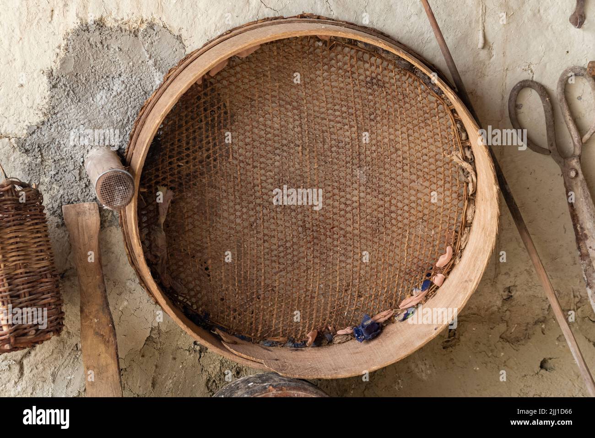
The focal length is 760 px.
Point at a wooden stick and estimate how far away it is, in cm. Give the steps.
Position in the image: (94, 304)
Edges: (79, 204), (106, 396)
Apparent size = √((106 - 79)² + (396 - 204)²) = 194 px
True size ≈ 24.4 cm
Distance = focal length × true size / apparent size = 760 × 24.4 / 194 = 95.6 cm
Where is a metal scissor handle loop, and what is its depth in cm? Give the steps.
Position in the image: (545, 113)
Edges: (521, 81), (558, 163)
Apparent size = √((558 - 521)² + (163 - 81)²) = 90 px
True size ≈ 12.6 cm
Distance = focal length × true size / apparent size = 760 × 12.6 / 90 = 106.4 cm
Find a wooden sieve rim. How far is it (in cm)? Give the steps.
Position in the image: (328, 354)
Edges: (186, 59), (420, 345)
Apparent size = √((420 - 186)² + (345 - 59)²) = 370 px
True size ≈ 47.3 cm
Distance = focal length × true size / apparent size = 760 × 47.3 / 370 = 97.2 cm
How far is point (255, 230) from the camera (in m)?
1.035
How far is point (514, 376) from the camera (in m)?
1.157
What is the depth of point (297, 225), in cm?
104.7
